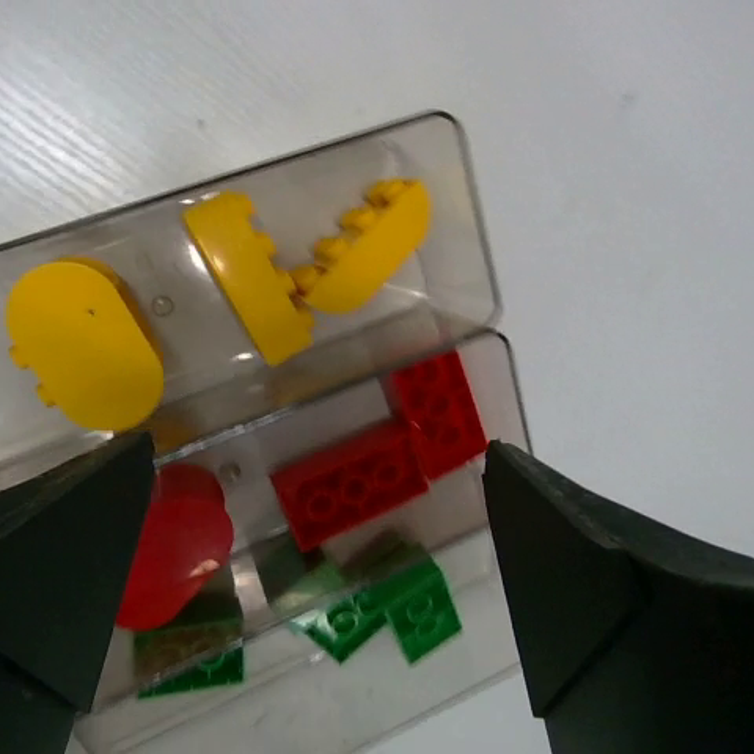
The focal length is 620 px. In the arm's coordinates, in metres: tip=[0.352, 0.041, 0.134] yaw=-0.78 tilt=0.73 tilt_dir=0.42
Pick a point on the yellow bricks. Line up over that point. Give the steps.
Yellow bricks: pixel (85, 343)
Spot straight below the gripper: (238, 363)
Offset right in the image ≈ -0.057 m
Offset up in the image ≈ 0.015 m
Image right, in the arm's axes = (cos(yaw), sin(yaw)) = (cos(-0.78), sin(-0.78)) = (0.711, -0.703)
Image up, in the arm's axes = (-sin(yaw), cos(yaw)) = (0.703, 0.711)
Move = offset right · image right + offset up · image up = -0.057 · (0.711, -0.703) + 0.015 · (0.703, 0.711) = (-0.030, 0.051) m
New position = tip + move = (0.352, 0.041) + (-0.030, 0.051) = (0.322, 0.092) m
Distance to move = √((-0.030)² + 0.051²) = 0.059 m
Already lined up (within 0.02 m)? 0.059 ≥ 0.02, so no
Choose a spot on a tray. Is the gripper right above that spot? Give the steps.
Tray: pixel (459, 204)
Spot straight below the gripper: (238, 363)
Offset right in the image ≈ 0.101 m
Offset up in the image ≈ 0.067 m
Image right, in the arm's axes = (cos(yaw), sin(yaw)) = (cos(-0.78), sin(-0.78)) = (0.711, -0.703)
Image up, in the arm's axes = (-sin(yaw), cos(yaw)) = (0.703, 0.711)
Move = offset right · image right + offset up · image up = 0.101 · (0.711, -0.703) + 0.067 · (0.703, 0.711) = (0.119, -0.023) m
New position = tip + move = (0.352, 0.041) + (0.119, -0.023) = (0.471, 0.018) m
Distance to move = √(0.119² + (-0.023)²) = 0.121 m
Lined up (within 0.02 m)? 0.121 ≥ 0.02, so no
